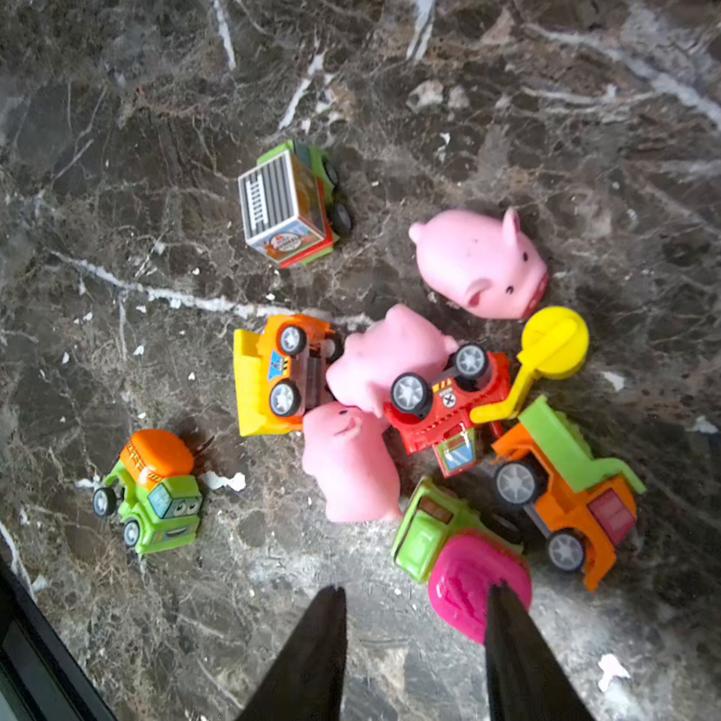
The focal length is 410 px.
If a robot sorting these two by position mixed up its rule and ordered them left-to-right instead of right-to-left, which comes first, the mixer truck at (156, 493) or the pink-capped green vehicle at (454, 564)? -> The mixer truck.
If the aim is to nudge the pink-capped green vehicle at (454, 564) so it ends up nearer the mixer truck at (156, 493), should the gripper contact the pink-capped green vehicle at (454, 564) on its right or left side from the camera's perspective? -> Right.
